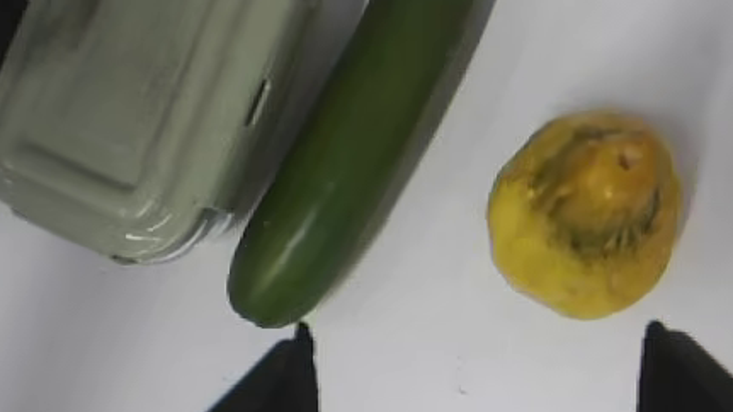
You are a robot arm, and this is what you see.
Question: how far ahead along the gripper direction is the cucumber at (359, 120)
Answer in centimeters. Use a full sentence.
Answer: Measured along the approach axis, the fingertips are short of the cucumber at (359, 120) by 20.3 centimeters.

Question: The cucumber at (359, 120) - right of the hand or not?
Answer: Nope

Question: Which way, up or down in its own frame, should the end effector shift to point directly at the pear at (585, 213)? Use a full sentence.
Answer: To aim directly at the pear at (585, 213), the end effector must shift, in its own frame, down.

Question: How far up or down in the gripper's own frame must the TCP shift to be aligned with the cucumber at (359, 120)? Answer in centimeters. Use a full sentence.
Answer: The TCP, moving up or down in the gripper's own frame to center on the cucumber at (359, 120), needs to go 2.4 centimeters down.

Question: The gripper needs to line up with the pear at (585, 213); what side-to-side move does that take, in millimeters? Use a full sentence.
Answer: The arm's lateral step to align the jaws with the pear at (585, 213) is 37 millimeters to the right.

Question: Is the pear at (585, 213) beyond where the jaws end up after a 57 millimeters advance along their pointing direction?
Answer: Yep

